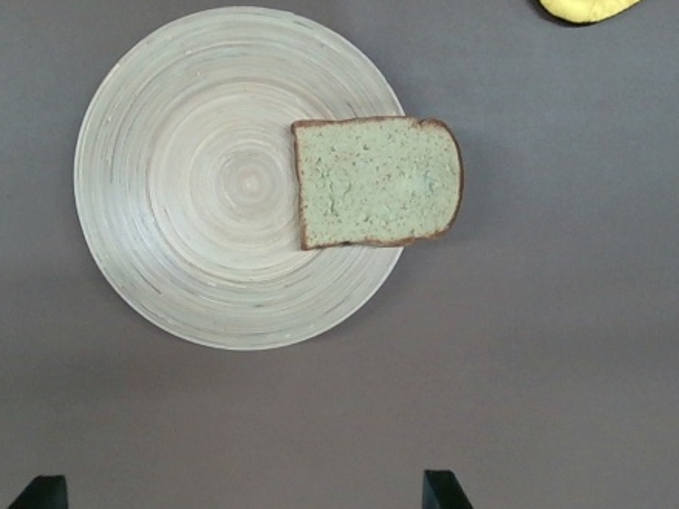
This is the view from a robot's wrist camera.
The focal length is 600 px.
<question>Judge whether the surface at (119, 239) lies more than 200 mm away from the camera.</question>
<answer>yes</answer>
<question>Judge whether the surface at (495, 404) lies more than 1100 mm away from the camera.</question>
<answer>no</answer>
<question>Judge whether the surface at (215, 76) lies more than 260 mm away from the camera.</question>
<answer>yes</answer>
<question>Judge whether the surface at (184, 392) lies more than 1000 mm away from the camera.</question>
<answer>no</answer>
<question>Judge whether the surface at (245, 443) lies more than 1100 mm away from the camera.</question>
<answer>no</answer>
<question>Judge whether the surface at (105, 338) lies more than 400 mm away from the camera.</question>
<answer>yes</answer>
